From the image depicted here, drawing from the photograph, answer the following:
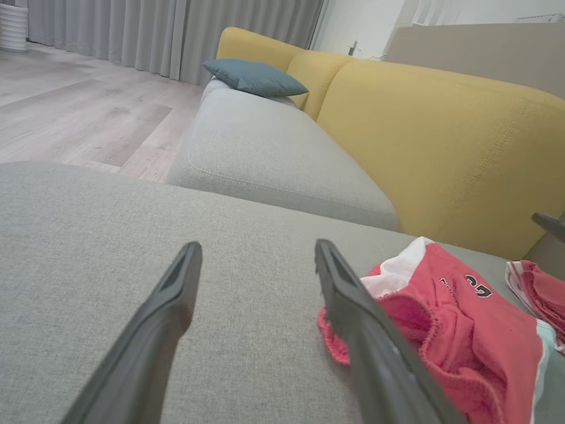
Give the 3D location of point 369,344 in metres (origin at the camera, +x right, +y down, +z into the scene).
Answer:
(0.020, 0.031, 0.067)

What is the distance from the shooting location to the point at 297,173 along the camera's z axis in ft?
2.217

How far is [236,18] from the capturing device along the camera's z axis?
3.198 meters

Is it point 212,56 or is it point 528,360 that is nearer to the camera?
point 528,360

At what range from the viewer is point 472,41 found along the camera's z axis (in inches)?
44.56

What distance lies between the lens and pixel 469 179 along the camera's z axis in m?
0.641

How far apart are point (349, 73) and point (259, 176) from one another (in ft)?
3.291

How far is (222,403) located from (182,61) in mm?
3811

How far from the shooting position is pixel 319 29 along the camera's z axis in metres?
3.087

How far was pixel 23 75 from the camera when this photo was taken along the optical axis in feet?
5.963

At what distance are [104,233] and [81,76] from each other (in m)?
2.692

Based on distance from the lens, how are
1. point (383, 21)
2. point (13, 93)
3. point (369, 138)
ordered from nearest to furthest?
point (369, 138) < point (13, 93) < point (383, 21)

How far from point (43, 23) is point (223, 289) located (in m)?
4.165

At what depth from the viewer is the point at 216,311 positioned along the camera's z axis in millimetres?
233

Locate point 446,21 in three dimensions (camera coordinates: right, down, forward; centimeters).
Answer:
(88.7, -103.0, 162.8)

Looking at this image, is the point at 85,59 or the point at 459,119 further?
the point at 85,59

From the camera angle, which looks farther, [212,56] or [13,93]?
[212,56]

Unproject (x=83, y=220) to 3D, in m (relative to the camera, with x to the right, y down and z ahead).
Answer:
(-0.207, 0.009, 0.281)

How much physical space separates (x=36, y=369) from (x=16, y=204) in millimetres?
208

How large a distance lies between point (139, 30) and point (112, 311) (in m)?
3.782

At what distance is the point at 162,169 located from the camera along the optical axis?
4.106 ft

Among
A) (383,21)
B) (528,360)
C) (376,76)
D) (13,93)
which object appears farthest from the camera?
(383,21)

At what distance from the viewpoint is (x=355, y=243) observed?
41.6 cm
